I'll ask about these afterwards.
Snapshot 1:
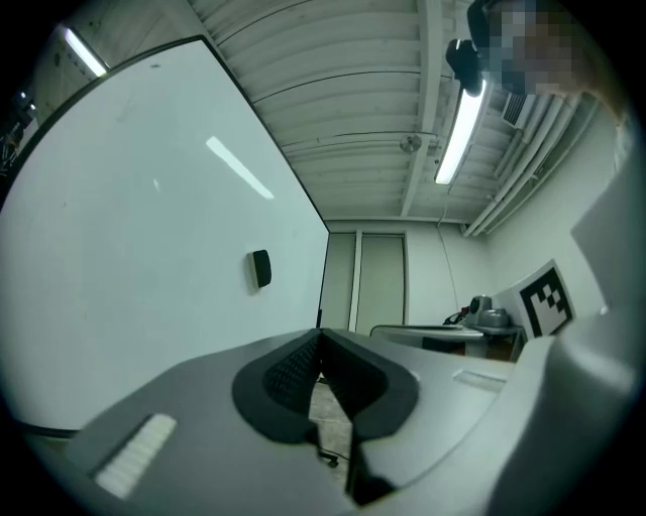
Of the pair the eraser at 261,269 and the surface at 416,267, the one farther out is the surface at 416,267.
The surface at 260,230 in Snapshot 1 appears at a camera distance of 42 centimetres.
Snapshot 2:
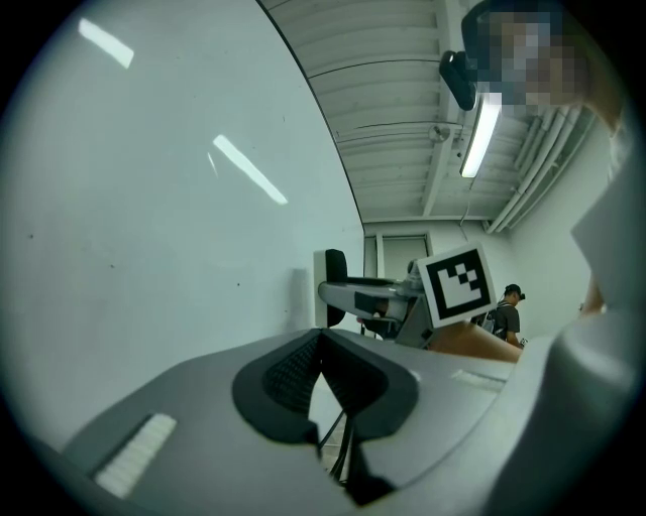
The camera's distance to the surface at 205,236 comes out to 9 centimetres.
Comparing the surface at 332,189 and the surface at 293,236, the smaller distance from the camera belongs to the surface at 293,236.
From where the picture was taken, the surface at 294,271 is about 20 centimetres away.
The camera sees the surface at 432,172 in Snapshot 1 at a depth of 142 centimetres.
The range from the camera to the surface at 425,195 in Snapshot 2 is 162 centimetres.
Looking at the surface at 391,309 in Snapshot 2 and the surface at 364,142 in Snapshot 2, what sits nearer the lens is the surface at 391,309 in Snapshot 2.
